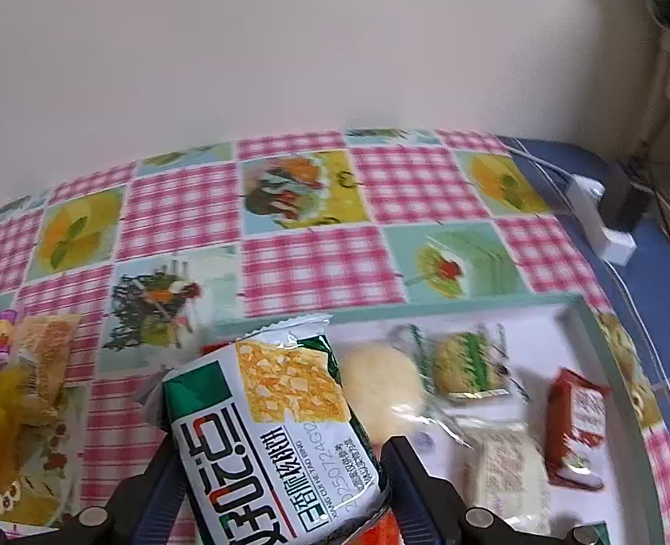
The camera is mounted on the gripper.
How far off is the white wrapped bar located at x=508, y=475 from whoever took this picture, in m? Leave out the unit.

0.188

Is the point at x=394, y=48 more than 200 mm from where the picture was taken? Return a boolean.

true

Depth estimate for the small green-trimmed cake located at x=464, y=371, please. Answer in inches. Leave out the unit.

9.2

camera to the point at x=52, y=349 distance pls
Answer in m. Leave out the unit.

0.234

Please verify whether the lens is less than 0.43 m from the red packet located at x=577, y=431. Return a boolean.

true

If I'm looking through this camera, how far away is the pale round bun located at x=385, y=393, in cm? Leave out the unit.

20.4

